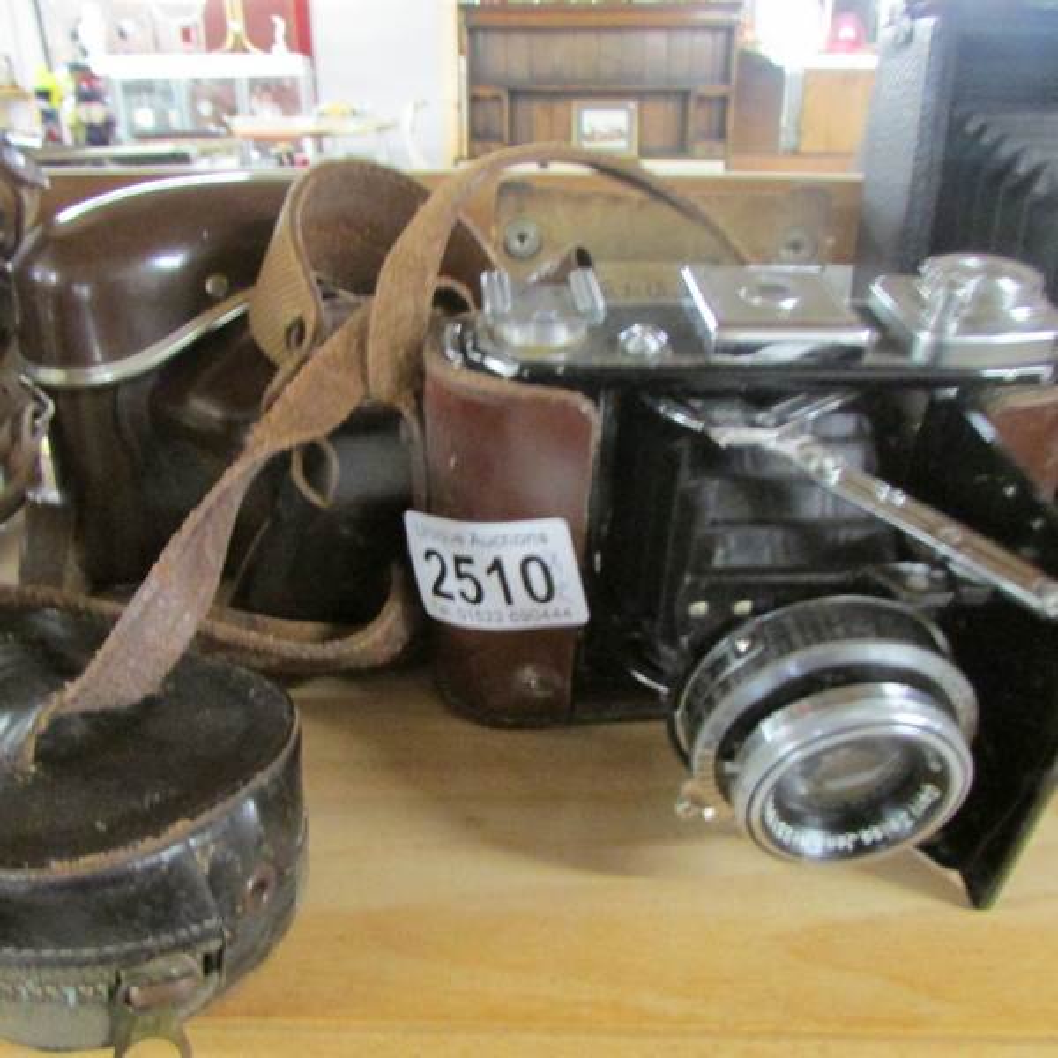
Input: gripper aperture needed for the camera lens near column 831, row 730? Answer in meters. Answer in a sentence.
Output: The estimated width of the camera lens near column 831, row 730 is 0.053 m.
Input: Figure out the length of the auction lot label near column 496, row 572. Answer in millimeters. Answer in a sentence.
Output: Judging from the image, the auction lot label near column 496, row 572 is about 36 mm long.
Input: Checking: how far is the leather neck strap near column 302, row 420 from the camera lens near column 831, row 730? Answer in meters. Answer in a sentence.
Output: The vector from the leather neck strap near column 302, row 420 to the camera lens near column 831, row 730 has a length of 0.120 m.
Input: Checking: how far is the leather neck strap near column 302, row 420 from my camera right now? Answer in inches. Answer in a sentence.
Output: The camera sees the leather neck strap near column 302, row 420 at a depth of 12.9 in.
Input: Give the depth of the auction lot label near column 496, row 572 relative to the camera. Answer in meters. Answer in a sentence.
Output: The auction lot label near column 496, row 572 lies at roughly 0.334 m from the camera.
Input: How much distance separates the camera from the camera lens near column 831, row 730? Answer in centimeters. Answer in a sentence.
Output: Relative to the camera, the camera lens near column 831, row 730 sits at a depth of 29.1 cm.
